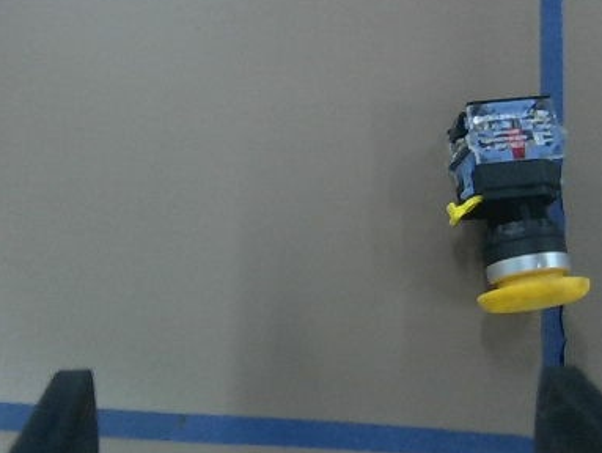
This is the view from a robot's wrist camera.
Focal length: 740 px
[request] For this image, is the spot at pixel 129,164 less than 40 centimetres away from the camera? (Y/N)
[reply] Y
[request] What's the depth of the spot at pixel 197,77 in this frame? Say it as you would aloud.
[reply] Thirty centimetres
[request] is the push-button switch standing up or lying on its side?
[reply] It's lying on its side.
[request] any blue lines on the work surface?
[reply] Yes, blue lines.
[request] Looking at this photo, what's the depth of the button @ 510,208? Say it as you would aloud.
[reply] Twenty-seven centimetres
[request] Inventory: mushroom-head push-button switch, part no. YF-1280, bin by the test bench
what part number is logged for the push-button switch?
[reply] The push-button switch is logged as part no. YF-1280.
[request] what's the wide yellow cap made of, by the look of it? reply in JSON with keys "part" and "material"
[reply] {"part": "yellow cap", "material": "plastic"}
